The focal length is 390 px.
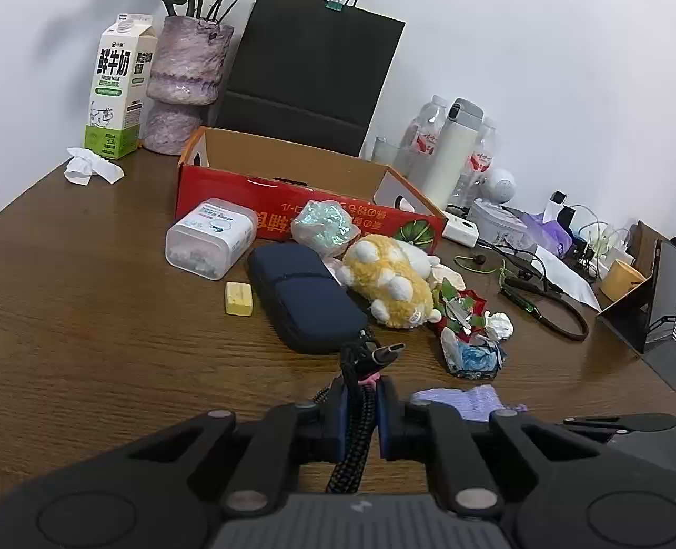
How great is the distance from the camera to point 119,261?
323 mm

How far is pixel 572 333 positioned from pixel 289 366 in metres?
0.419

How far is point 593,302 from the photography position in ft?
1.993

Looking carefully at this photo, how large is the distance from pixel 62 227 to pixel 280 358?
0.908ft

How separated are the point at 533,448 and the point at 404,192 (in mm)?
554

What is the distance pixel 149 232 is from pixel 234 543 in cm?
38.8

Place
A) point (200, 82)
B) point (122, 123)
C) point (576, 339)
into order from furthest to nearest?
point (200, 82) > point (122, 123) > point (576, 339)

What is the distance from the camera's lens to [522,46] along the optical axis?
0.684 metres

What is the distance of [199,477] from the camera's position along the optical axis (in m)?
0.066

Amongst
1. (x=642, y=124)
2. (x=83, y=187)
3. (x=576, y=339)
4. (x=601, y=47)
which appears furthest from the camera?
(x=642, y=124)

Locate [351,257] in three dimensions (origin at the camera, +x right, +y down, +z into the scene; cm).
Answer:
(1.2, -1.6, 36.8)

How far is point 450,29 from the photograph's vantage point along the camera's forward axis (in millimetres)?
657

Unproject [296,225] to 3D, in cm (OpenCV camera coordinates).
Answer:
(-4.2, -4.9, 39.1)

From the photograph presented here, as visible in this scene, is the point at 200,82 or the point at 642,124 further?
the point at 642,124

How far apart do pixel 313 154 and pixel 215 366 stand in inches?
17.61

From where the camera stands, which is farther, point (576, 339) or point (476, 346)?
point (576, 339)

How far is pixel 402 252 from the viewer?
37.8 cm

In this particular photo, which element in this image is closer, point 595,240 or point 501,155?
point 501,155

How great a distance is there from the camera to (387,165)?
65.6 centimetres

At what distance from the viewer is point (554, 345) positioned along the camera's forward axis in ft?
1.414

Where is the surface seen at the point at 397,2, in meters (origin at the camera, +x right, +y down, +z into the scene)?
(0.104, -0.525, 0.620)

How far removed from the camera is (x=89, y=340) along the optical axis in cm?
23.5

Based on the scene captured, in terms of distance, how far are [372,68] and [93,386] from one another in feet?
1.957
